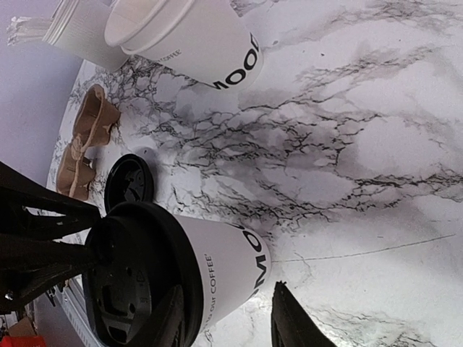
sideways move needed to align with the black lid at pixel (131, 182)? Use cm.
left by 12.1 centimeters
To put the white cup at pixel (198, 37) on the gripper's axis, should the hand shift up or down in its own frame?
up
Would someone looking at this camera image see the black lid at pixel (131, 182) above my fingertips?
yes
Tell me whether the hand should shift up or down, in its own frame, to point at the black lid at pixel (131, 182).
down
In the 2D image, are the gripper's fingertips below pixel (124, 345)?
no
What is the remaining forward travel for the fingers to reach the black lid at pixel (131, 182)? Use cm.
approx. 20.8 centimeters
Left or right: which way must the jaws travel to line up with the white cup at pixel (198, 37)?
left
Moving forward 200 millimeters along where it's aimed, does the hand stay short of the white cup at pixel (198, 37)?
no
